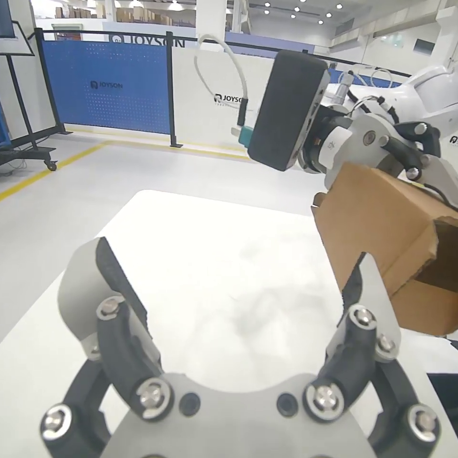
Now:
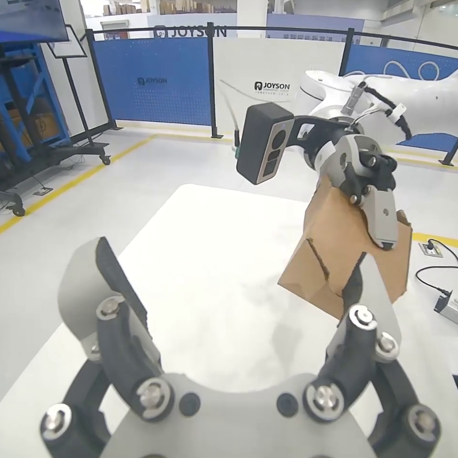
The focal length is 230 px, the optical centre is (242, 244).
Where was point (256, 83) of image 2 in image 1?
[216, 95]
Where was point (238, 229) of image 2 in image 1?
[205, 235]
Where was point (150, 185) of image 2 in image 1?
[103, 193]
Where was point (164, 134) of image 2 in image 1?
[119, 141]
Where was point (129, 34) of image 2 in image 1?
[82, 36]
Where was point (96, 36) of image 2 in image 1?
[46, 35]
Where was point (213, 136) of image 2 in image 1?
[172, 145]
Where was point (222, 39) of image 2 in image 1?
[180, 49]
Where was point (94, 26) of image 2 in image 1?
[44, 26]
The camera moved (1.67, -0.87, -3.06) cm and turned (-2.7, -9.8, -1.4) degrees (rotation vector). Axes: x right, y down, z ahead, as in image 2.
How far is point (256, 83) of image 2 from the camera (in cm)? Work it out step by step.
Same point in image 1: (216, 95)
Lens distortion: small
Without the rotation = (216, 95) rotated by (2.7, 9.8, 1.4) degrees = (259, 80)
Shift in x = 259 − 256 = 3 px, too small to triangulate
Depth by eye ≈ 254.4 cm
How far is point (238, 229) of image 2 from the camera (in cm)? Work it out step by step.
Same point in image 1: (205, 235)
Lens distortion: small
Without the rotation = (205, 235) rotated by (2.7, 9.8, 1.4) degrees = (245, 224)
Shift in x = 245 − 238 = 7 px, too small to triangulate
Depth by eye ≈ 55.0 cm
